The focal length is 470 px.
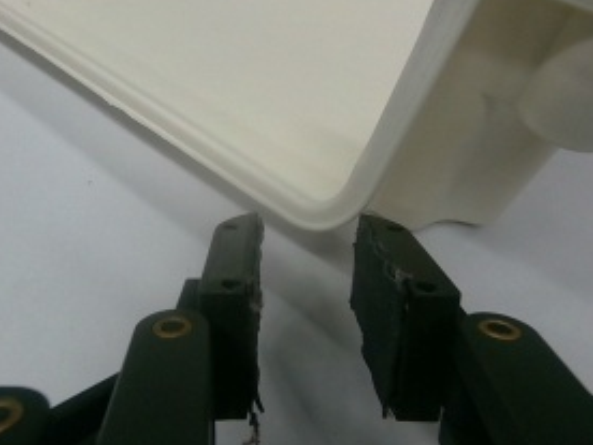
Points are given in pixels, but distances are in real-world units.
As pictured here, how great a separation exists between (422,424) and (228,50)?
0.148 meters

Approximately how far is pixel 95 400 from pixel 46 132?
0.122 m

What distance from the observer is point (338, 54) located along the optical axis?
186 millimetres

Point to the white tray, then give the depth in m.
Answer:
(323, 207), 0.090 m

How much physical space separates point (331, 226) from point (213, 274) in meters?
0.025

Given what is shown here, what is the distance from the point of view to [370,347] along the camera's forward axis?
8.8 cm

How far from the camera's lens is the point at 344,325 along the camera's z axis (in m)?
0.124

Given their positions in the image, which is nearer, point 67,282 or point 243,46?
point 67,282

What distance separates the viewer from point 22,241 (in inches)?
5.12

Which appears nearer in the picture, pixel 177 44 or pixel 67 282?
pixel 67 282

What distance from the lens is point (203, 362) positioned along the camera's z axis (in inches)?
2.42

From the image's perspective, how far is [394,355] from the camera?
76mm

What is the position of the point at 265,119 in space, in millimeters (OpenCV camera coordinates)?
(-11, -36, 163)

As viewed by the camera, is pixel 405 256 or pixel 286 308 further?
pixel 286 308

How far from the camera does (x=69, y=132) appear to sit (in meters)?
0.156

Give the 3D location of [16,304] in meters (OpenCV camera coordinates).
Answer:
(-0.075, 0.022, 0.119)

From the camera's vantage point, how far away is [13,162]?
146 mm

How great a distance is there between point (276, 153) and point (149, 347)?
0.326 ft
